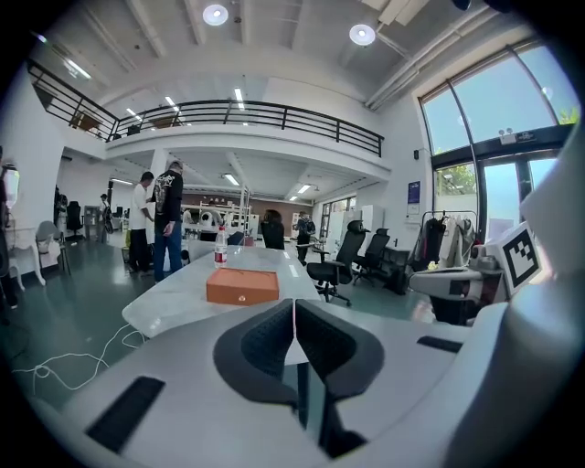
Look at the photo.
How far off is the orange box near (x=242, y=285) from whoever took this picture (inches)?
16.9 in.
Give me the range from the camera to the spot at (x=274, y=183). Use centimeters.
483.8 cm.
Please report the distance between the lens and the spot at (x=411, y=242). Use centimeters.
223.6 cm.
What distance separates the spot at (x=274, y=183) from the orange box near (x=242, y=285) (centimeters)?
487.0 cm.
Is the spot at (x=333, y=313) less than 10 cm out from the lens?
Yes.
